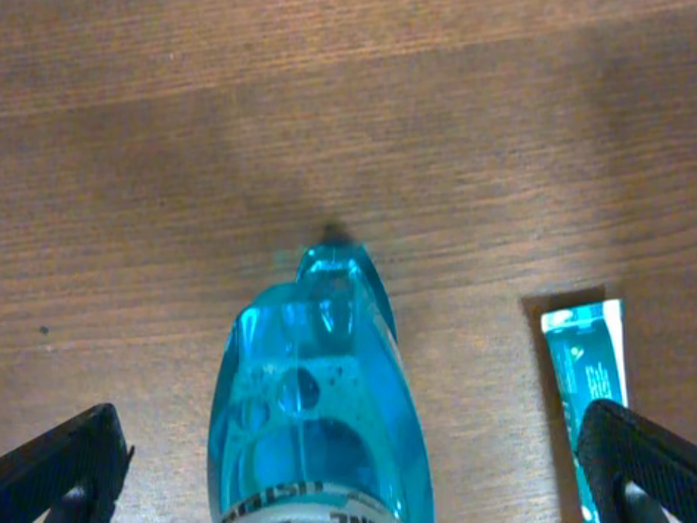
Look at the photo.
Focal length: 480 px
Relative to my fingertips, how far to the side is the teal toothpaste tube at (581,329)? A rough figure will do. 9 cm right
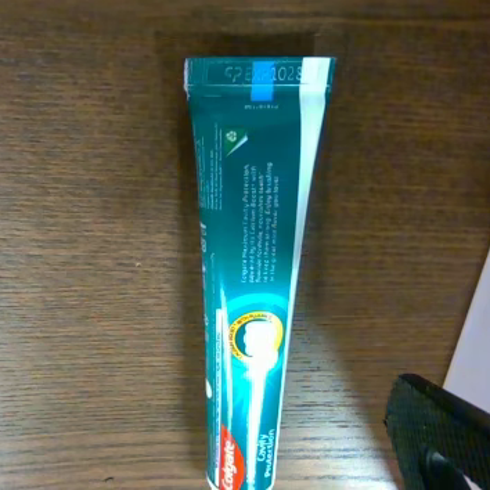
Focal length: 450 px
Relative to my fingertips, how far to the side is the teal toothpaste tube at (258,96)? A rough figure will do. 2 cm right
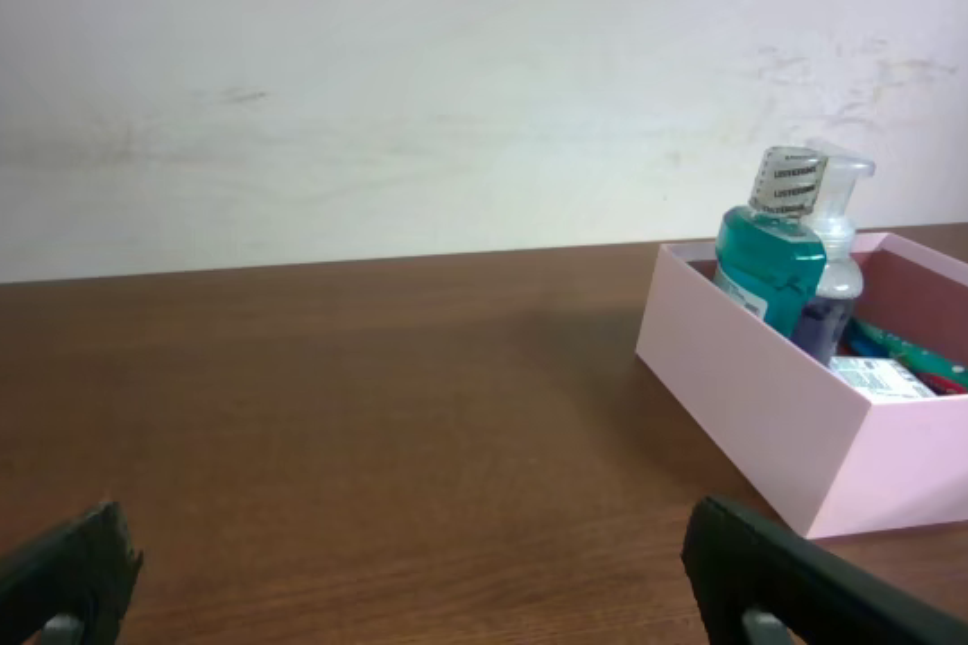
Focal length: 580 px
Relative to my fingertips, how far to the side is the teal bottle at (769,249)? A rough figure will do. 20 cm right
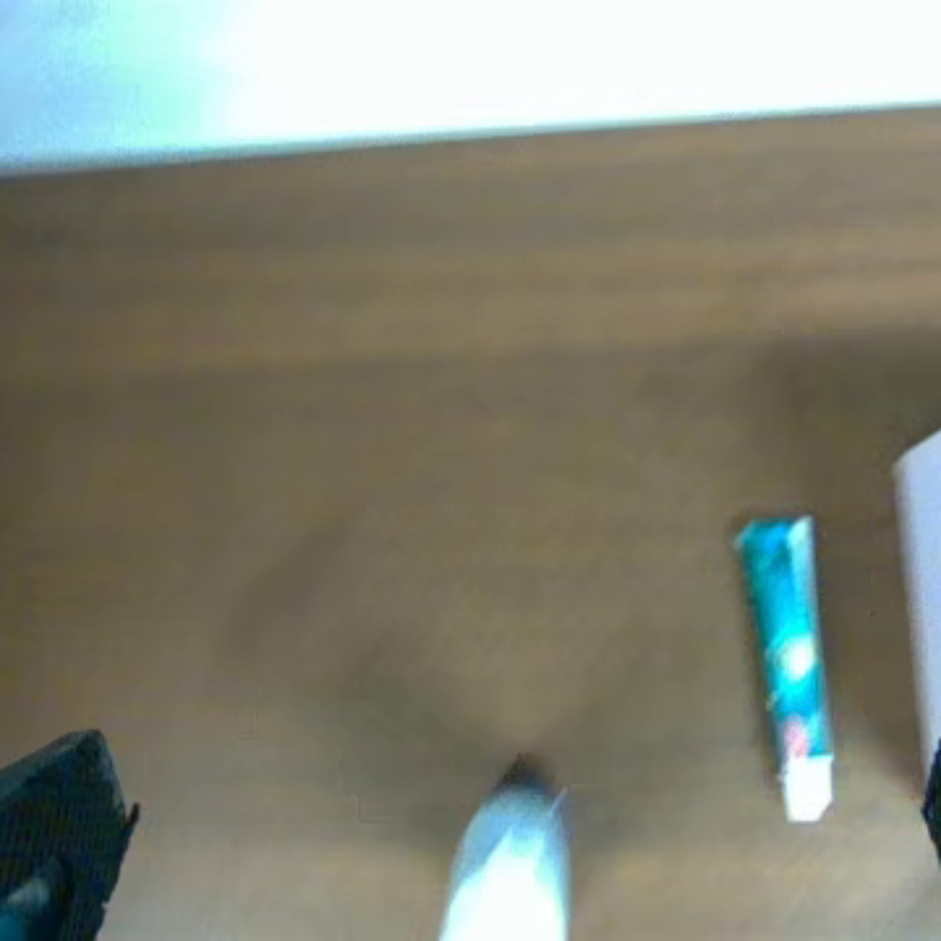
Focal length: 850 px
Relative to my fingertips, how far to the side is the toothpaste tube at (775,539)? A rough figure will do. 13 cm right
